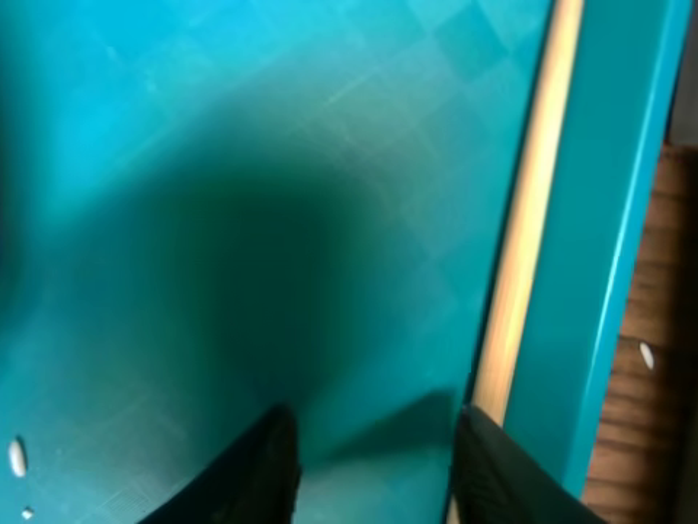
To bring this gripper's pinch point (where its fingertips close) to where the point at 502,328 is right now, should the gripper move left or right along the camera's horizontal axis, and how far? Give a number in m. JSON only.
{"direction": "right", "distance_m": 0.028}

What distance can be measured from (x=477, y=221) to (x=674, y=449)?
78 mm

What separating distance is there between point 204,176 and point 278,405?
47 millimetres

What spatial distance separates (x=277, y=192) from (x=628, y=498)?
0.113m

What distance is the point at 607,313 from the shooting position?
9.0 centimetres

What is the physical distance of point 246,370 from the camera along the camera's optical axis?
0.099m

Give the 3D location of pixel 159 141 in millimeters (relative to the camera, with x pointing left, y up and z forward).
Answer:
(36, 23, 92)

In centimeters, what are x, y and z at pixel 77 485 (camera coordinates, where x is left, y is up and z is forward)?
(5.4, -4.5, 9.7)

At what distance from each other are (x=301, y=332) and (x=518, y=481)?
0.051 meters

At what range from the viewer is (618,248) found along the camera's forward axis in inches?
3.48

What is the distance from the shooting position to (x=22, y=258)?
0.091m

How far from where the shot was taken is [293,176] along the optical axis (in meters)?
0.095

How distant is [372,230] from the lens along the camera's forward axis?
98mm

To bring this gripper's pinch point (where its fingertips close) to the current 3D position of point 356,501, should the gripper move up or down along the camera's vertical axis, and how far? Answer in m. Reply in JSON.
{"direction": "down", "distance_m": 0.019}

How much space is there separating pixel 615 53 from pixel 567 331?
56 mm

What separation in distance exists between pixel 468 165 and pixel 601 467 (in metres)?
0.080

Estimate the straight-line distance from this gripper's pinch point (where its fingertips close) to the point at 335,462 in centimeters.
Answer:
1.5

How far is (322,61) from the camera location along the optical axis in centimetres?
9.3

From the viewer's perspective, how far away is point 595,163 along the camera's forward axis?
0.092 meters

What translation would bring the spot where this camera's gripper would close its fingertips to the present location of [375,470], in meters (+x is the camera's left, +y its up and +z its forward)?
(-0.001, -0.012, 0.010)

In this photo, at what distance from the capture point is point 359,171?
97 millimetres

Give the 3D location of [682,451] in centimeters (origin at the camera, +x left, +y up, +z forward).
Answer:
(-8.3, -4.7, 11.3)
